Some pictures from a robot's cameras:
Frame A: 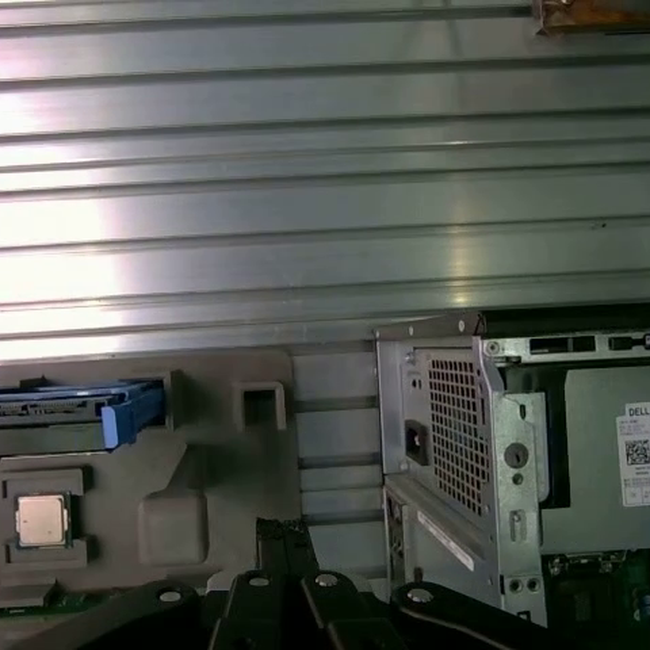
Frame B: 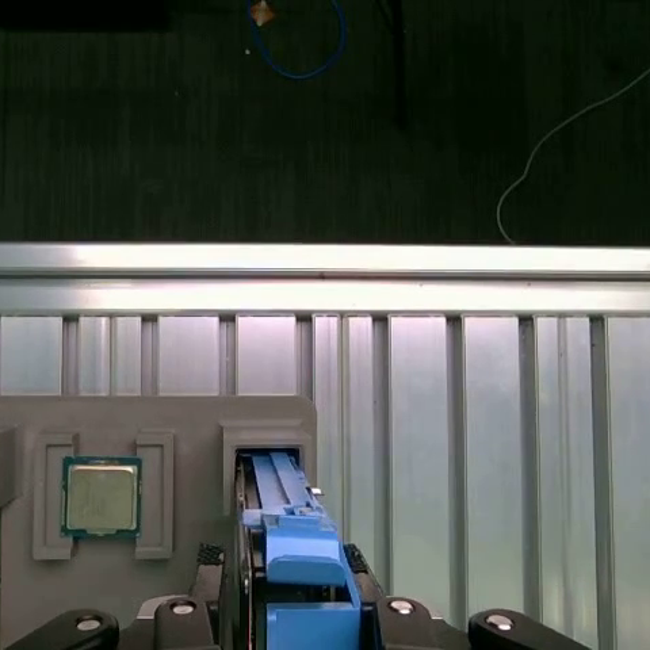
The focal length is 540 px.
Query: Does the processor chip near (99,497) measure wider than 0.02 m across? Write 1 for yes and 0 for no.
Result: 1
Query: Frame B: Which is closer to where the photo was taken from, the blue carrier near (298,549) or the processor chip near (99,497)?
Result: blue carrier
